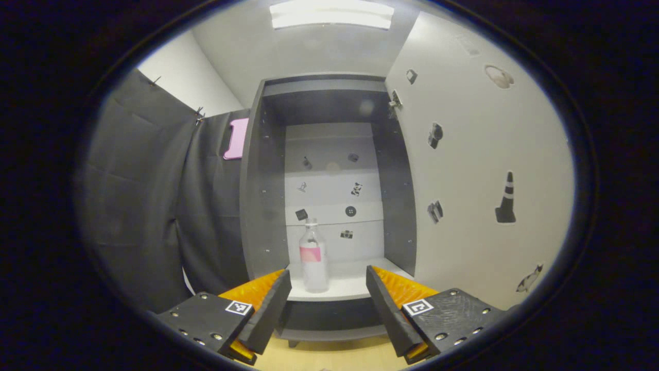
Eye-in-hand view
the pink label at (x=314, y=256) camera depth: 33.6 cm
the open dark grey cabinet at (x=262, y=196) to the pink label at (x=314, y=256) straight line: 21.4 cm
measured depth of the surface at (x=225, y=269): 71.7 cm
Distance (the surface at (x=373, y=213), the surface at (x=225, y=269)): 89.8 cm
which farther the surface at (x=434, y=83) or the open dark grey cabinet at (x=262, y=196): the open dark grey cabinet at (x=262, y=196)
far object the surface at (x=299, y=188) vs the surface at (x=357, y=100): the surface at (x=299, y=188)
